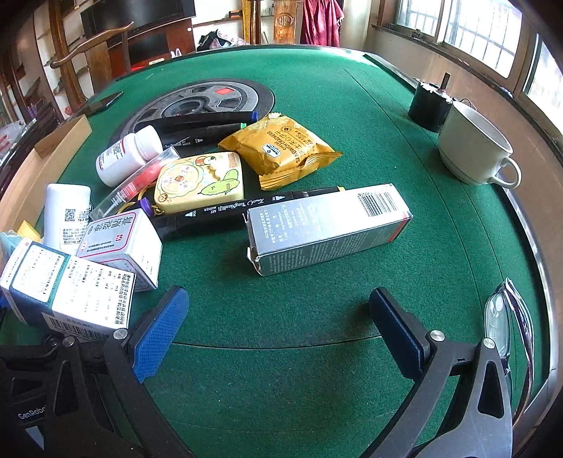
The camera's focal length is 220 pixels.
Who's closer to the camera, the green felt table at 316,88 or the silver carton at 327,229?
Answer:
the silver carton
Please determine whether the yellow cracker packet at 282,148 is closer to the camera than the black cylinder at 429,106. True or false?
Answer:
true
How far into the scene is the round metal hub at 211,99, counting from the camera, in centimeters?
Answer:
23.7 centimeters
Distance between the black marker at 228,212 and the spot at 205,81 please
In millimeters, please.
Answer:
294 millimeters
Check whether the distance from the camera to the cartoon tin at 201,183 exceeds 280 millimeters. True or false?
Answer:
false
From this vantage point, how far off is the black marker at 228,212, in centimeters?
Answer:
12.8 centimeters
